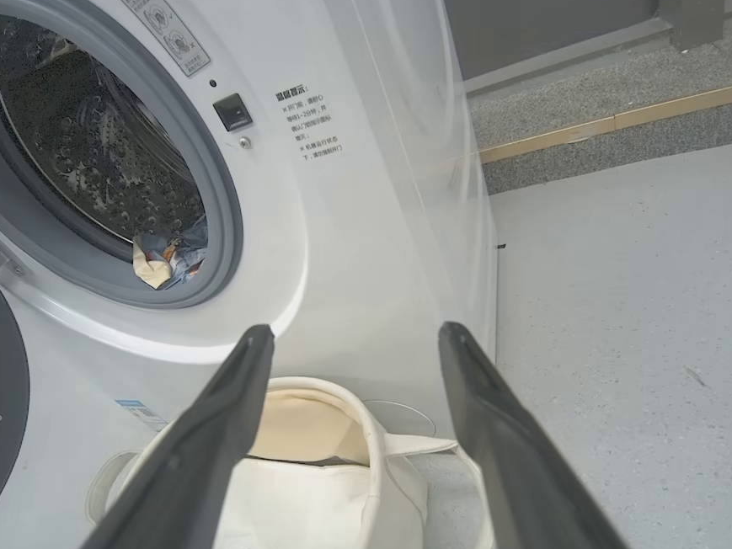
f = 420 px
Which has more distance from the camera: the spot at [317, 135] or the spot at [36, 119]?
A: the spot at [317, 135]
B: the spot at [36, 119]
B
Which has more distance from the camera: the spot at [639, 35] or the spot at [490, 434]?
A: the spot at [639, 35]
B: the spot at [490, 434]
A
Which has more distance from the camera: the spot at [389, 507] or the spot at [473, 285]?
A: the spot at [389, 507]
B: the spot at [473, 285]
B
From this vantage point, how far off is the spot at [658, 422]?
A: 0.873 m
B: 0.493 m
B
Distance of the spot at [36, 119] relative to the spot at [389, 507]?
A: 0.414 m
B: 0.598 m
B
